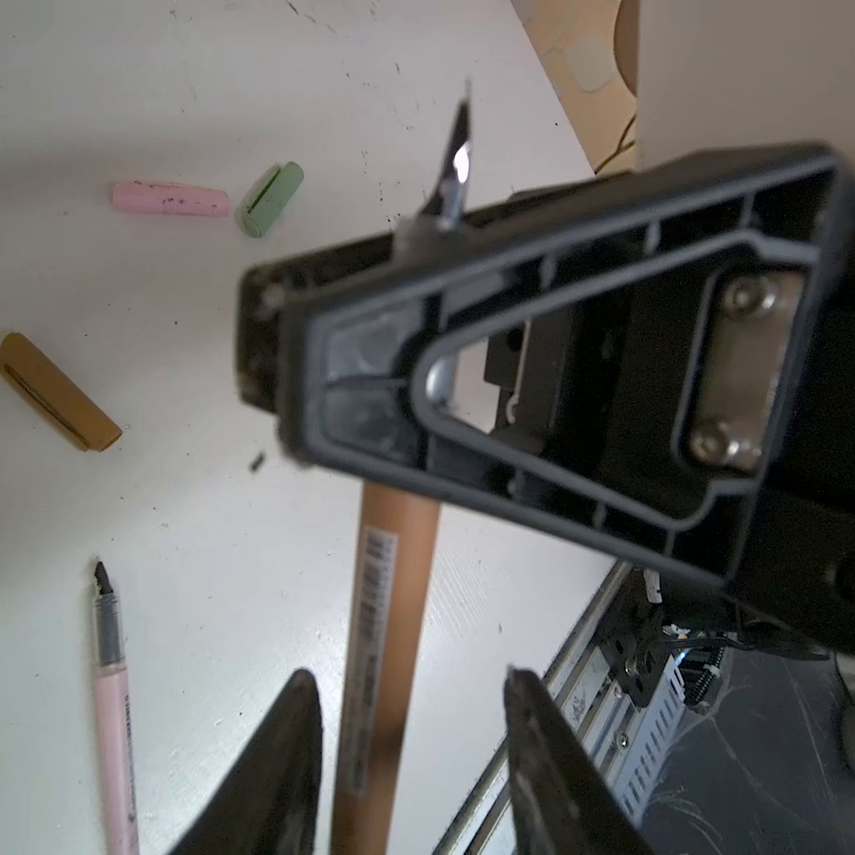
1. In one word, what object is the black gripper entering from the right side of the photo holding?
Pen
2. Determine the lateral and vertical displacement of the end effector required to align it with the brown pen near (389, 591) in the gripper's frame. Say it as you would aloud.
left: zero centimetres / up: three centimetres
3. Estimate the camera's range to the pink pen near (114, 696). Say it as you would aloud.
twenty centimetres
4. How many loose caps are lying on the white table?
Three caps
5. Check the distance from my fingertips to the brown cap near (57, 391). Say it as you would aloud.
twenty-one centimetres
6. Left/right offset of the pink pen near (114, 696) with respect to the end effector? Say it as you would aloud.
left: twelve centimetres
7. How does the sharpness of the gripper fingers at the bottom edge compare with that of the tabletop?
The fingers at the bottom edge are blurry, whereas the tabletop appears sharper.
